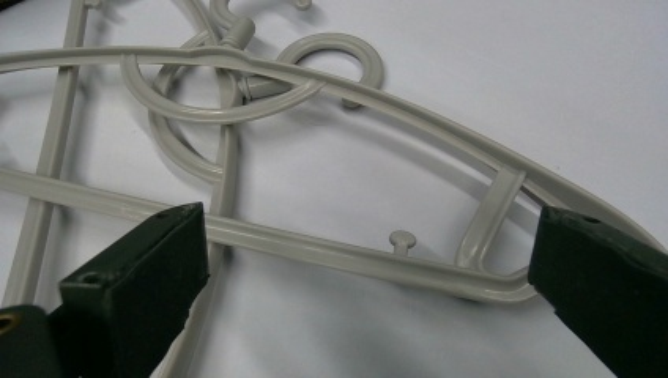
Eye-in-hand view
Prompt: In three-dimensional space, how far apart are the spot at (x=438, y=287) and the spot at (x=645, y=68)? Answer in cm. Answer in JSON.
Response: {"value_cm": 18.2}

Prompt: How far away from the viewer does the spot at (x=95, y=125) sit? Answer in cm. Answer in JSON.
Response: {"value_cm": 20.2}

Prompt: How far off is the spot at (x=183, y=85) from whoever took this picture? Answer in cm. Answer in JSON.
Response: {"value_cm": 21.2}

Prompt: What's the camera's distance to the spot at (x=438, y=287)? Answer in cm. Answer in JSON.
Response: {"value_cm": 13.0}

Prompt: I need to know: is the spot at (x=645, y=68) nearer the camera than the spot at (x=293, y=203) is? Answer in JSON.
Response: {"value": false}

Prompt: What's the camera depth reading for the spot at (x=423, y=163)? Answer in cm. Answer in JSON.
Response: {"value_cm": 17.2}

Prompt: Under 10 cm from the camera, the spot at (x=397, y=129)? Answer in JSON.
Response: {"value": false}

